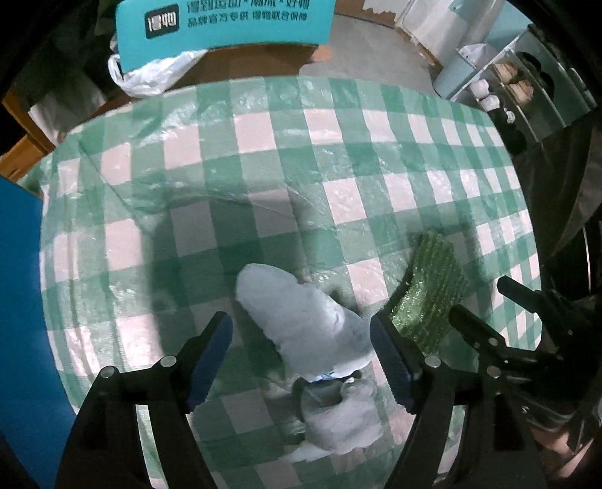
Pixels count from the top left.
Pixel x=248, y=334 has a depth from the camera of one hundred forty-eight millimetres.
The camera depth at pixel x=479, y=128 is two hundred twenty-six millimetres.
The nearer to the camera, of pixel x=151, y=284 and pixel x=473, y=377, is pixel x=473, y=377.
The actual distance between pixel x=248, y=334 and pixel x=151, y=284 is close to seventy-six millimetres.
From the lens, pixel x=274, y=80 is about one hundred fifty-eight millimetres away.
